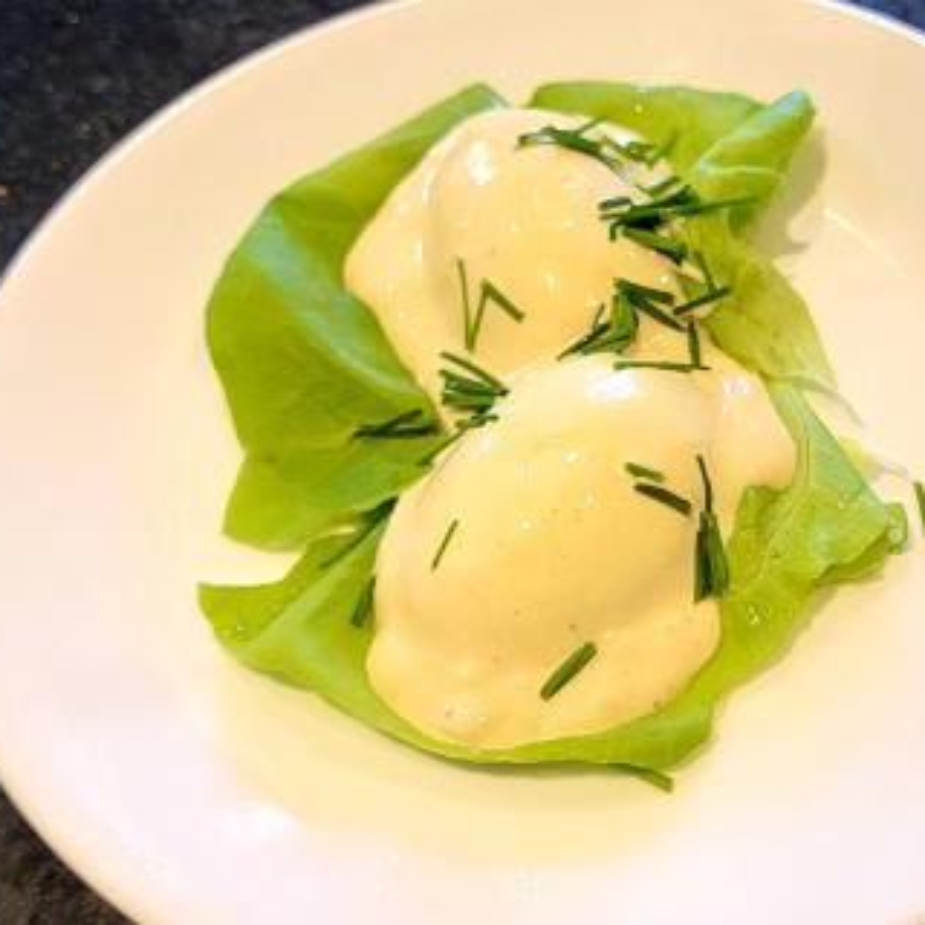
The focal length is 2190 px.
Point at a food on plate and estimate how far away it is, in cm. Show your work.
Location: (536, 429)
Endpoints: (495, 758), (582, 82)
Size in the image = sqrt((582 - 495)^2 + (758 - 82)^2) = 682 px
Actual size ≈ 12.5 cm
Distance from the camera = focal length * actual size / size in the image = 2190 * 12.5 / 682 = 40.1 cm
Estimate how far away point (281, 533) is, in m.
0.402
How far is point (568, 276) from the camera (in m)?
0.414
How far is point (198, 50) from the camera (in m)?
0.534
